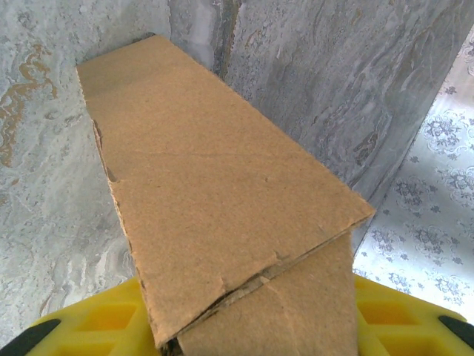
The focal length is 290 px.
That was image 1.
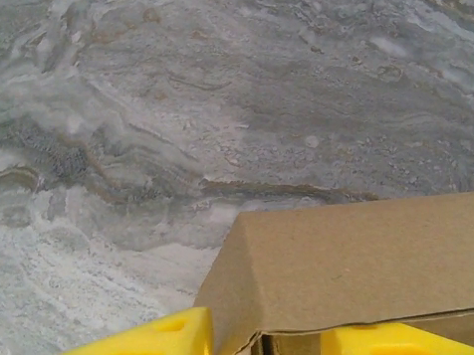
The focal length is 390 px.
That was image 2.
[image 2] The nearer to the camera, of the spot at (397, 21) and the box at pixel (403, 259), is the box at pixel (403, 259).
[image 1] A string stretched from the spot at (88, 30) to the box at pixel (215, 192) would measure 0.131 metres.
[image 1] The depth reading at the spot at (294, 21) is 0.221 metres.
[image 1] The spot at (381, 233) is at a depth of 0.564 metres.
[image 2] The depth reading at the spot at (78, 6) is 0.325 metres.
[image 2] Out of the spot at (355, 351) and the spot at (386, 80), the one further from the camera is the spot at (386, 80).
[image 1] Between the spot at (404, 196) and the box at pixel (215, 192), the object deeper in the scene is the spot at (404, 196).
